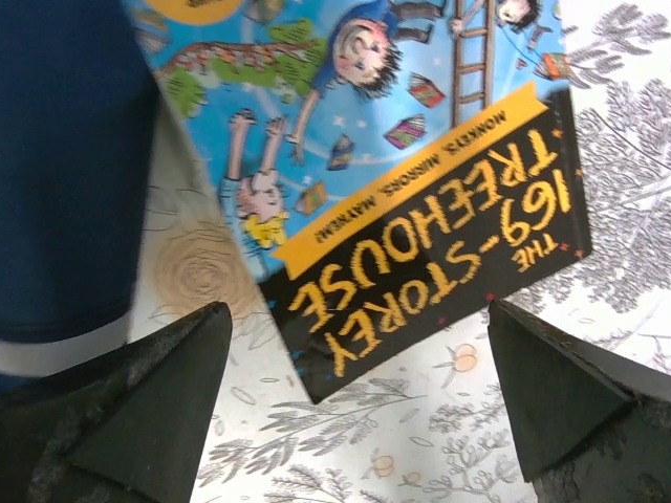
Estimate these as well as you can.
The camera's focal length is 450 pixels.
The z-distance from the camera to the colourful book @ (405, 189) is fifteen centimetres.
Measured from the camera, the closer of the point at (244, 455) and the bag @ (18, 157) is the bag @ (18, 157).
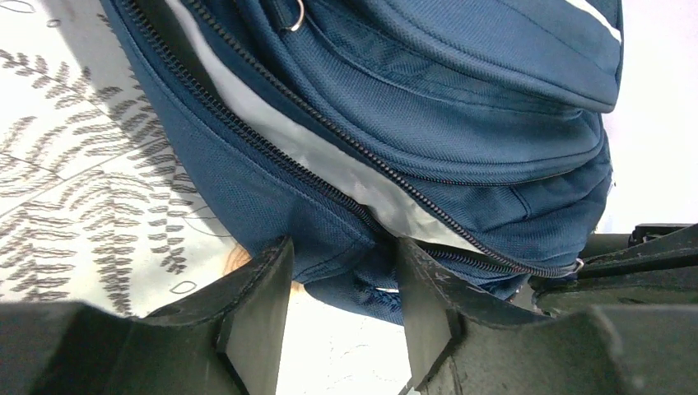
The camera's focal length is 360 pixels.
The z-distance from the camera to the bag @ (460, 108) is fifteen centimetres.
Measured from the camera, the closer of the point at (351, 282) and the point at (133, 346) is the point at (133, 346).
